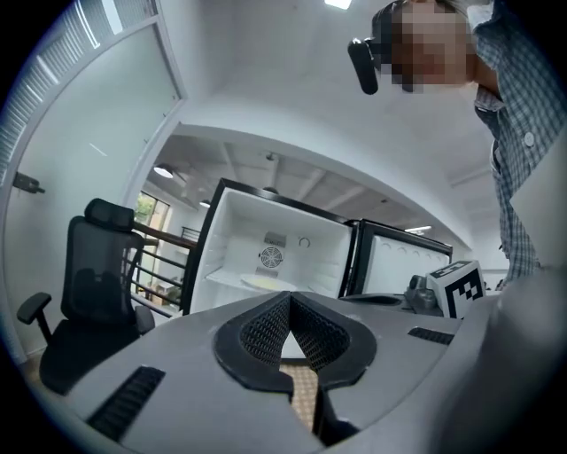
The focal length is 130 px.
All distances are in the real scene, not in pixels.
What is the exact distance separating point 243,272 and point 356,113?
2205 mm

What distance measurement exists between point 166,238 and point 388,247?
1440mm

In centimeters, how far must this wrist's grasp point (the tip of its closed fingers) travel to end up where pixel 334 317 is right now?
4.7

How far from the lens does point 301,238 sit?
0.558m

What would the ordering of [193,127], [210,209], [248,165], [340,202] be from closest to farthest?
[210,209]
[193,127]
[248,165]
[340,202]

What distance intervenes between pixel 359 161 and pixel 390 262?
4.864 feet

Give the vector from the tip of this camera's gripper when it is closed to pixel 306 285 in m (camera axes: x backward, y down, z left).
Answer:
(-0.409, 0.191, -0.075)

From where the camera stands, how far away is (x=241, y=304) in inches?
3.27

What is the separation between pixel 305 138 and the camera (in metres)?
1.285

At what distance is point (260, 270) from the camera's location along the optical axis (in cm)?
50.5

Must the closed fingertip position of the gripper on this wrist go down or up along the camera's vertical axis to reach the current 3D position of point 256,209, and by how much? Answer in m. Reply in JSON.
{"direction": "up", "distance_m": 0.105}

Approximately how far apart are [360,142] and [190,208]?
193.87 inches

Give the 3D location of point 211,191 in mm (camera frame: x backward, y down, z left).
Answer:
(-3717, -1048, 2298)

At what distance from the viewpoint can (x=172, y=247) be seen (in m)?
3.246

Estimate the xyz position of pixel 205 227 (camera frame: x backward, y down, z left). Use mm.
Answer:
(-294, 3, 196)

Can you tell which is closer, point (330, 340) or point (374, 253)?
point (330, 340)

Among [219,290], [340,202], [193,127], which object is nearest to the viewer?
[219,290]

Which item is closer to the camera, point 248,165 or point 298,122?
point 298,122

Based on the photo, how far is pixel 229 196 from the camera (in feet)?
1.097

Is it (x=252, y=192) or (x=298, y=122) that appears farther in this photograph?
(x=298, y=122)

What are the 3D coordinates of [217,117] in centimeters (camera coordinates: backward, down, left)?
(-114.2, -120.1, 76.2)

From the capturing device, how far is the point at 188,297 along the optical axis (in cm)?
26.1

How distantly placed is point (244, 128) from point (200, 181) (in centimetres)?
307.2

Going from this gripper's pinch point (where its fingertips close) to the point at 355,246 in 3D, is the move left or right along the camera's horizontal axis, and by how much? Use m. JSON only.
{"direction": "right", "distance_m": 0.187}

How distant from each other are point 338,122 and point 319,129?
37.8 cm

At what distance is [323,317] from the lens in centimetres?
7.0

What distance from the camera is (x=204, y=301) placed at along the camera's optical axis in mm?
326
